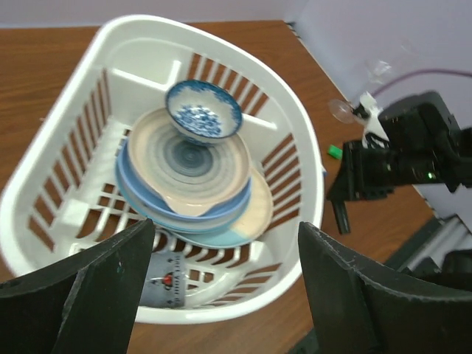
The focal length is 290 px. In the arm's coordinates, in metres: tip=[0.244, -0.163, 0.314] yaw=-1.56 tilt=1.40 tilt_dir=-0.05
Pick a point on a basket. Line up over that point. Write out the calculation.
Basket: at (317, 185)
Spot straight below the gripper: (162, 297)
Error right in the picture ≈ 0.173 m
Error up in the picture ≈ 0.137 m
Picture right, in the arm's axes = (cos(yaw), sin(yaw)) = (cos(-1.56), sin(-1.56)) = (0.011, -1.000)
Picture up, in the arm's axes = (-sin(yaw), cos(yaw)) = (1.000, 0.011)
Move = error right × picture right + error up × picture up = 0.173 × (0.011, -1.000) + 0.137 × (1.000, 0.011) = (0.139, -0.171) m
Target = tip + move = (0.244, -0.163) + (0.139, -0.171) = (0.383, -0.334) m
Length of the move = √(0.139² + (-0.171)²) = 0.220 m
Already lined up (within 0.02 m)? 0.220 ≥ 0.02, so no
